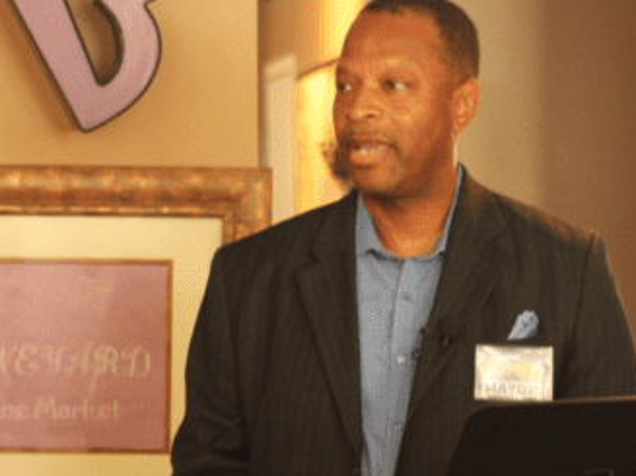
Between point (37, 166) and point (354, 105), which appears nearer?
point (354, 105)

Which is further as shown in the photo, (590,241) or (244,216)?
(244,216)

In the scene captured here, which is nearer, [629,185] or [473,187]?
[473,187]

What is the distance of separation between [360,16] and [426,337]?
499 mm

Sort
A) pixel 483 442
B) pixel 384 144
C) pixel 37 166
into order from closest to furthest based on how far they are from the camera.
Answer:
pixel 483 442 < pixel 384 144 < pixel 37 166

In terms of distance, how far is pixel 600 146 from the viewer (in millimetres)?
15006

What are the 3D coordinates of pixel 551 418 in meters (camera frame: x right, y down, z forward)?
(0.24, 0.19, 3.15)

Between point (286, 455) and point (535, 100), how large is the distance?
10823 mm

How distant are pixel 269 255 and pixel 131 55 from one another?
1.13 meters

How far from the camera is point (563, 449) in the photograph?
3214 millimetres

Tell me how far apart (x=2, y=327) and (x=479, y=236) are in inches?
58.1

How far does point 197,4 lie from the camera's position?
5.44m

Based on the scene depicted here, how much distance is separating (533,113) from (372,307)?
1066 centimetres

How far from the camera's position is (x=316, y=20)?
647 inches

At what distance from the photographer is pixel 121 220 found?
537 cm

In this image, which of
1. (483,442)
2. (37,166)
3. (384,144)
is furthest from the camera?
(37,166)

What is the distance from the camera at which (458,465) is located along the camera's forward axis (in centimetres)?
312

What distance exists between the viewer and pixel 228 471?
4.10 meters

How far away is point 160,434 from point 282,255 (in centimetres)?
129

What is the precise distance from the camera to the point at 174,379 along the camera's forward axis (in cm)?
544

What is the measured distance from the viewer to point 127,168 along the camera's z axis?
5342 mm

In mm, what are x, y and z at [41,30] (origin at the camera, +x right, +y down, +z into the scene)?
(-461, -348, 5168)

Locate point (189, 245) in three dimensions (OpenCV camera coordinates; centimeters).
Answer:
(-22, 1, 538)
